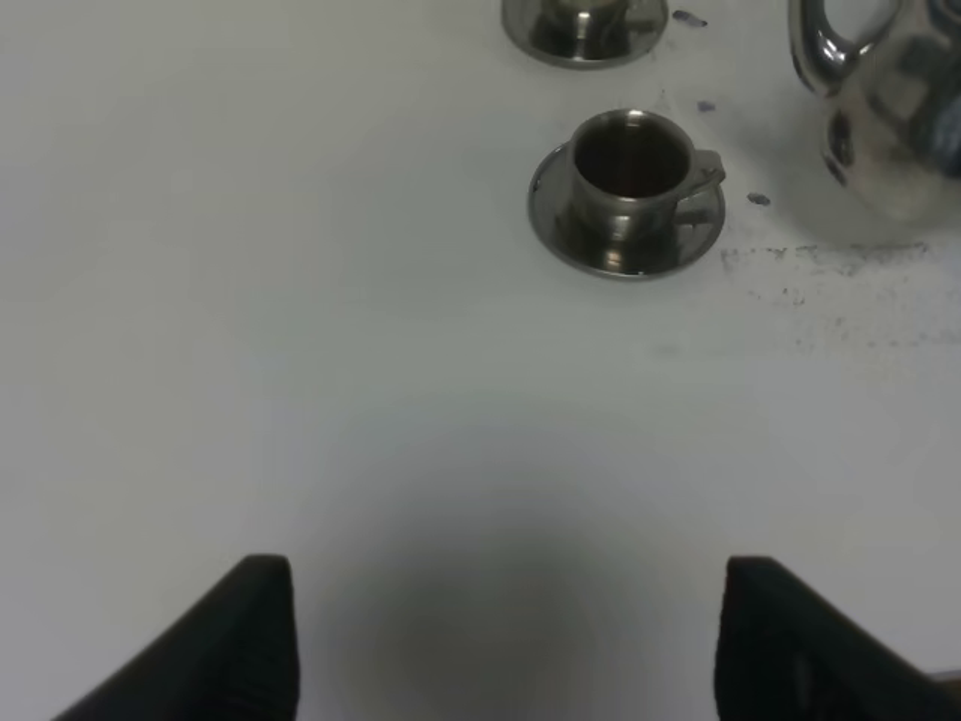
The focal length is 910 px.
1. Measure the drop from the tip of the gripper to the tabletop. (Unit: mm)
Around 227 mm.
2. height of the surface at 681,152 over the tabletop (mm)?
Around 45 mm.
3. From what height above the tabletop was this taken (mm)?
Around 348 mm.
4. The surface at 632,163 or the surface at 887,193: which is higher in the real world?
The surface at 887,193.
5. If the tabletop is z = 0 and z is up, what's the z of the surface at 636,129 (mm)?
Around 42 mm.
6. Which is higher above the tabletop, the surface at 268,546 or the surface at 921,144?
The surface at 921,144.
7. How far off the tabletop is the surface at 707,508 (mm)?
Around 0 mm.
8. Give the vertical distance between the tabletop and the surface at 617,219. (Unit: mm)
Around 27 mm.
